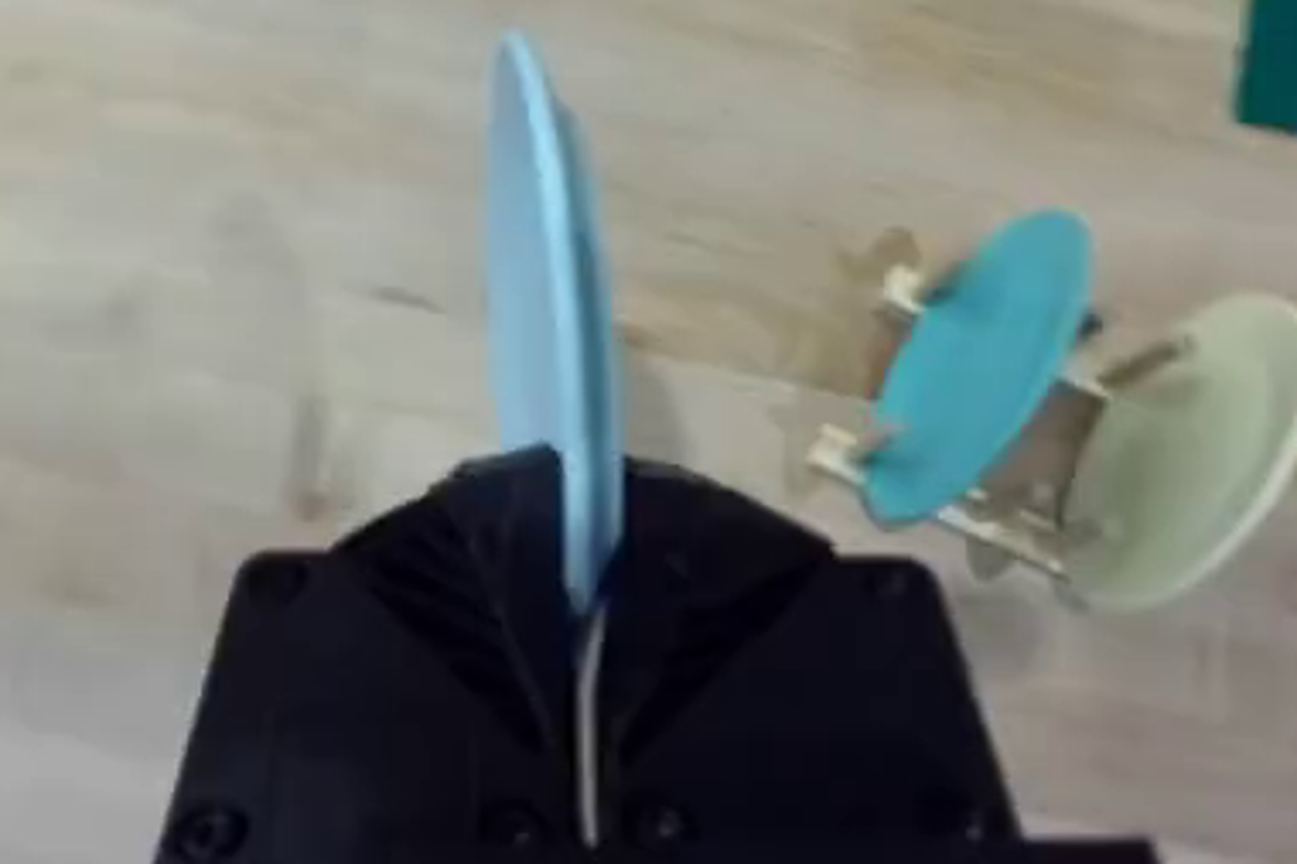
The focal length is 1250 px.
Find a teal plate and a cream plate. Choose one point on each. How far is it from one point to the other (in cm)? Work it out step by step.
Teal plate: pixel (988, 356), depth ≈ 39.8 cm
Cream plate: pixel (1189, 445), depth ≈ 40.1 cm
Offset in the image plane ≈ 7.2 cm
Depth offset = 40.1 − 39.8 = 0.3 cm
Total distance = √(offset in the image plane² + depth offset²) = √(7.2² + 0.3²) = 7.2 cm
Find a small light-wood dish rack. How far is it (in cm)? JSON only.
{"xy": [1018, 544], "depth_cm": 45.2}
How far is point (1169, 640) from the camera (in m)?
0.46
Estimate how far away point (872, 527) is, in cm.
46.8
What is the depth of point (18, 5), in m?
0.50
